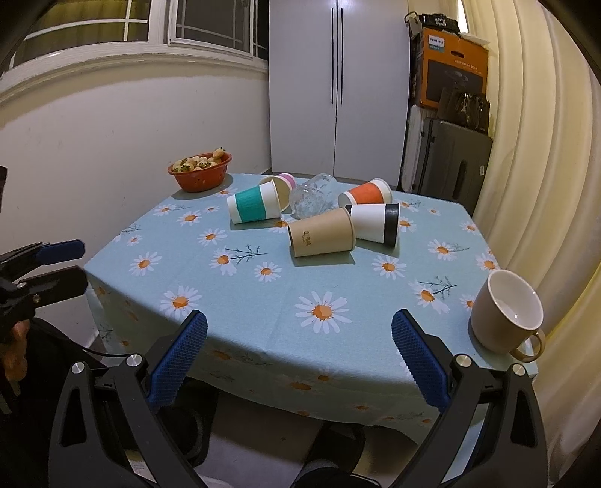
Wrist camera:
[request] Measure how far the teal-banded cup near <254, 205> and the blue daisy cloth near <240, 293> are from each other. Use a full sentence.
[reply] Between the teal-banded cup near <254, 205> and the blue daisy cloth near <240, 293>, the distance is 17.2 centimeters.
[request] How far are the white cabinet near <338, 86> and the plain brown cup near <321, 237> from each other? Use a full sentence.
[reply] Going straight from the white cabinet near <338, 86> to the plain brown cup near <321, 237> covers 148.5 centimeters.
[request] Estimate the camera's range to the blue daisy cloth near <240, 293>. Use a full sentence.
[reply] From the lens, the blue daisy cloth near <240, 293> is about 29.0 centimeters away.
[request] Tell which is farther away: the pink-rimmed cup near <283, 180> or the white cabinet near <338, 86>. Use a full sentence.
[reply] From the camera's viewpoint, the farther of the pink-rimmed cup near <283, 180> and the white cabinet near <338, 86> is the white cabinet.
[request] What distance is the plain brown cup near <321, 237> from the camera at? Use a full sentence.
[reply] From the viewpoint of this photo, the plain brown cup near <321, 237> is 32.0 centimeters away.
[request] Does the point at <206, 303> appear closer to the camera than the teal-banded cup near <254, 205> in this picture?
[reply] yes
